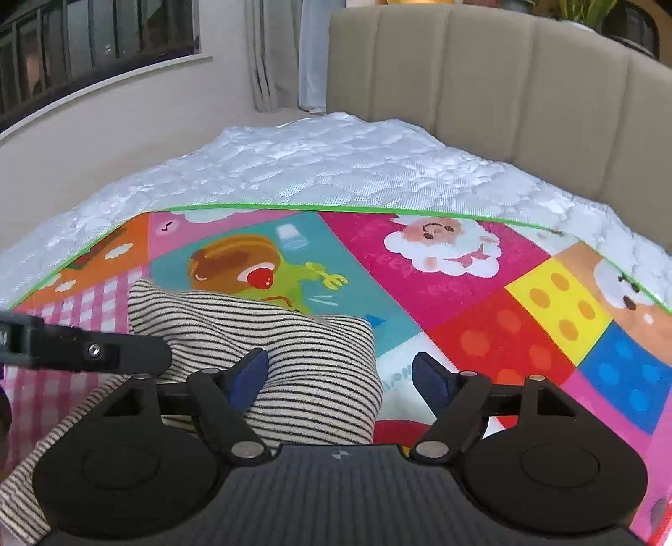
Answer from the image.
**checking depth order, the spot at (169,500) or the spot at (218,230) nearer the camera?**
Of the spot at (169,500) and the spot at (218,230), the one in front from the camera's view is the spot at (169,500).

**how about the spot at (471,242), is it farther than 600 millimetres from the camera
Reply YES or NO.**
NO

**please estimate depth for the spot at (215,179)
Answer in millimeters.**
The camera sees the spot at (215,179) at a depth of 458 millimetres.

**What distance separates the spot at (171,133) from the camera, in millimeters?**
The depth of the spot at (171,133) is 1209 millimetres.

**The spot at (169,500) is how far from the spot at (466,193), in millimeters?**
The estimated distance from the spot at (169,500) to the spot at (466,193) is 465 millimetres.

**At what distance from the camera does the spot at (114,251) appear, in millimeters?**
The spot at (114,251) lies at roughly 301 millimetres from the camera.

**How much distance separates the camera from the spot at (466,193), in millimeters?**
The spot at (466,193) is at a depth of 416 millimetres.

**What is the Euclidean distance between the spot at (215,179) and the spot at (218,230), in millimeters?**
The spot at (215,179) and the spot at (218,230) are 187 millimetres apart.

